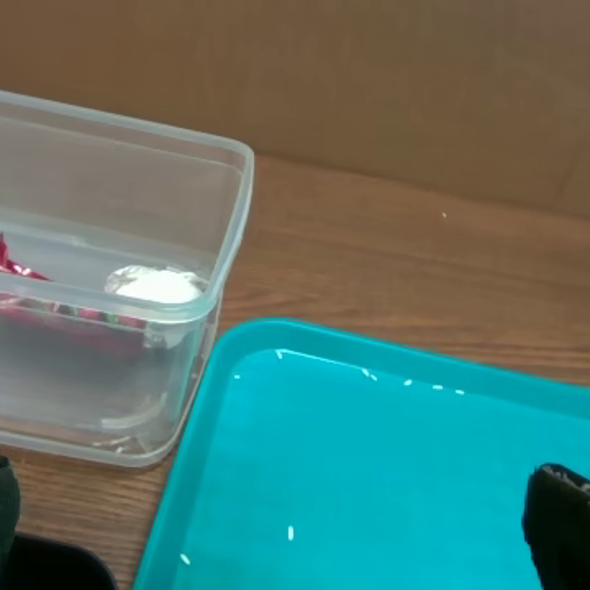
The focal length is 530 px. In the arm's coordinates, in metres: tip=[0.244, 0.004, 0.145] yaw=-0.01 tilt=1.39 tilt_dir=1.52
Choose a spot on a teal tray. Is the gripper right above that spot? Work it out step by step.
Teal tray: pixel (364, 443)
Where the gripper would land: below the picture
Offset right in the picture ≈ 0.085 m
Offset up in the picture ≈ 0.138 m
Picture right, in the arm's axes = (cos(yaw), sin(yaw)) = (cos(-0.01), sin(-0.01)) = (1.000, -0.010)
Picture up, in the arm's axes = (-sin(yaw), cos(yaw)) = (0.010, 1.000)
Move = offset right × picture right + offset up × picture up = 0.085 × (1.000, -0.010) + 0.138 × (0.010, 1.000) = (0.086, 0.137) m
New position = tip + move = (0.244, 0.004) + (0.086, 0.137) = (0.330, 0.141) m
Distance to move = √(0.086² + 0.137²) = 0.162 m
Lined up (within 0.02 m)? 0.162 ≥ 0.02, so no
